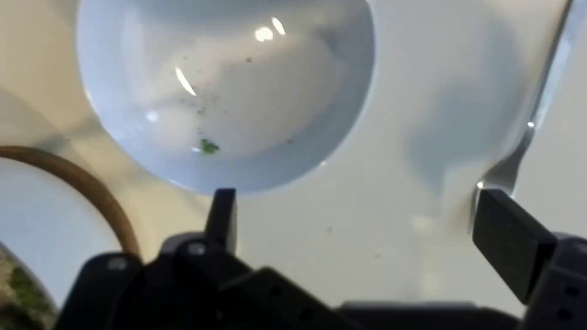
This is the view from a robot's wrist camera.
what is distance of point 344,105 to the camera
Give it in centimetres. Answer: about 29.5 cm
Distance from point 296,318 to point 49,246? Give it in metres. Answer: about 0.205 m
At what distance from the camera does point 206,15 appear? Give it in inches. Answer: about 11.8 in
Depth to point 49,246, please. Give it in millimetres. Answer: about 238 mm
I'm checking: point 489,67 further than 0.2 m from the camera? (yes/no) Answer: yes
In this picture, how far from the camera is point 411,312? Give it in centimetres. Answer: about 9.7 cm
